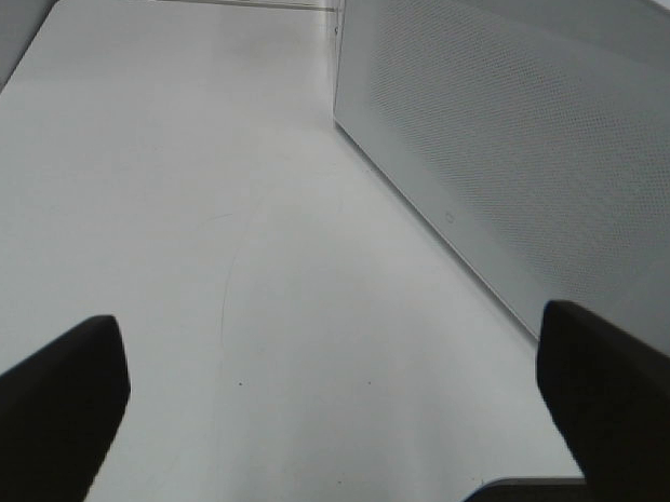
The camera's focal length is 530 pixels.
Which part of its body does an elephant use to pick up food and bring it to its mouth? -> An elephant uses its trunk.
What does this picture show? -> It shows a mostly bare white surface with a grey, finely dotted panel along the right side and dark gripper fingers at the lower corners.
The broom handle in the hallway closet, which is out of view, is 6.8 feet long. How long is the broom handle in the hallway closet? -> The broom handle is 6.8 feet long.
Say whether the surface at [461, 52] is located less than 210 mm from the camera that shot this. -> no
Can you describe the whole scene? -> A smooth, pale surface fills most of the view, with a few faint marks and small specks on it. A grey panel covered in tiny dots rises along the upper right side. Two black gripper fingers reach in from the lower left and lower right.
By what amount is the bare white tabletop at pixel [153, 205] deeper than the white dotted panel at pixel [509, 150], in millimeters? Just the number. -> 125
